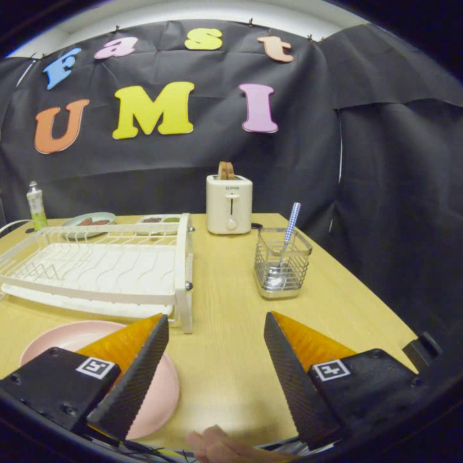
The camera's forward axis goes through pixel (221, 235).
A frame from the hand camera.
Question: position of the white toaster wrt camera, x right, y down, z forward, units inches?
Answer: (0.7, -5.2, 20.4)

